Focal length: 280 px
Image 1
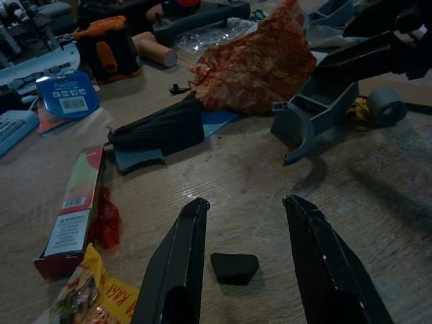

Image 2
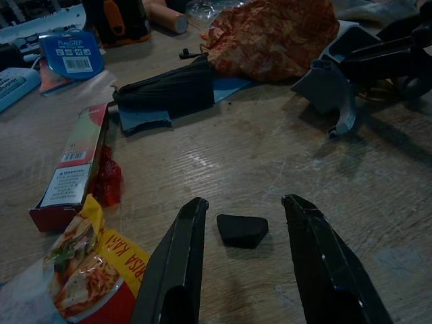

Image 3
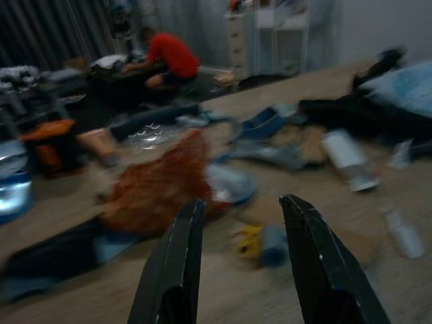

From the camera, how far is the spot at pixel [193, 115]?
~602 millimeters.

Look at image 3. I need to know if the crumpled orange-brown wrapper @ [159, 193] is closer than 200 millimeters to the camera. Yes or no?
No.

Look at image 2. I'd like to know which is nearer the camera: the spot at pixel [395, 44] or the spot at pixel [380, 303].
The spot at pixel [380, 303].

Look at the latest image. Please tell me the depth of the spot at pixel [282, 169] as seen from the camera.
~410 millimeters.

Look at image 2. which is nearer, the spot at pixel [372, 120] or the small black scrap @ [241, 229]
The small black scrap @ [241, 229].

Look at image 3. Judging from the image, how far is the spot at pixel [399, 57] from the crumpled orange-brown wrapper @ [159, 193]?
~465 millimeters.

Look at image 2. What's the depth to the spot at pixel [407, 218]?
~175 millimeters.

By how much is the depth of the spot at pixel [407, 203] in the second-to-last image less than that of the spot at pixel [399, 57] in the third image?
293 millimeters.

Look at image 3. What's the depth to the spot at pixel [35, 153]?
~471 millimeters.

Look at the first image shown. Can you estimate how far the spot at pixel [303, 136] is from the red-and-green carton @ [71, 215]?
~208 millimeters.

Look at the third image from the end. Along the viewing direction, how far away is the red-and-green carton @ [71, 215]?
~223 millimeters.

